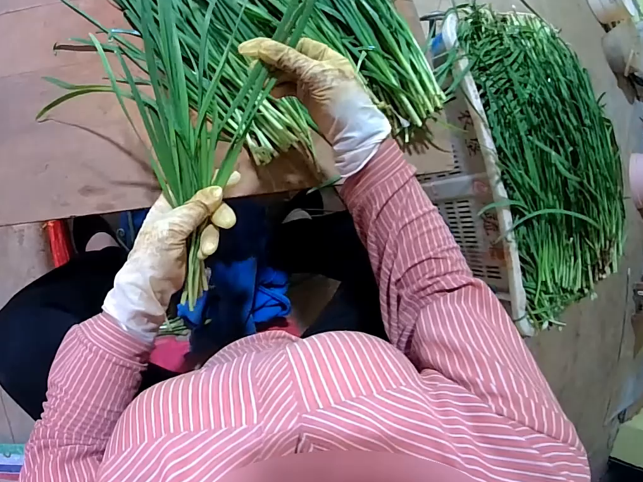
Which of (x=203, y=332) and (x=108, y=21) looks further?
(x=203, y=332)

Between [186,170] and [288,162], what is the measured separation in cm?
19.0

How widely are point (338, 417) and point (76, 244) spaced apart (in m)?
0.69

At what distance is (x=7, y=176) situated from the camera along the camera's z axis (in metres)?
0.36

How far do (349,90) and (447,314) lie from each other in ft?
0.72

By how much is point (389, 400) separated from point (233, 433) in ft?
0.34

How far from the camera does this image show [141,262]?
32.3 cm

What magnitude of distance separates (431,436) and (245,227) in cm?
57.1

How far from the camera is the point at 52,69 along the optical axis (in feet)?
1.23

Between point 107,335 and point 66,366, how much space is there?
58mm

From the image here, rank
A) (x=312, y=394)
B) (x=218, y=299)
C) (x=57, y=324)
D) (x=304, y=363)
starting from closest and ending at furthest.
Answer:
(x=312, y=394) < (x=304, y=363) < (x=57, y=324) < (x=218, y=299)

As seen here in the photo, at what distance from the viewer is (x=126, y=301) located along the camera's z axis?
321 mm

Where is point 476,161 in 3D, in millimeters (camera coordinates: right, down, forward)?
(313, -147, 716)

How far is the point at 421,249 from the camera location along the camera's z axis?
0.36m

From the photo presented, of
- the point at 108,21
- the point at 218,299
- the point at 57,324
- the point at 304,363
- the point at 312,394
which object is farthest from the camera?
the point at 218,299

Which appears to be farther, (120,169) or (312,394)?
(120,169)

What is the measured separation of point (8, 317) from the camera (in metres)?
0.31

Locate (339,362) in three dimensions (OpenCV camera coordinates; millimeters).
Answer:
(16, 91, 283)

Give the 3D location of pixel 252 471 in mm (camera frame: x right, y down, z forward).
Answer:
(-34, 141, 204)

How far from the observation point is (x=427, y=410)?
0.23 m

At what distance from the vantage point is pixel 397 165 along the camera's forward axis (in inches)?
13.88

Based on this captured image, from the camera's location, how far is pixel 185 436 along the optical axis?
0.23 meters

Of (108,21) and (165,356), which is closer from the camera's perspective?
(108,21)
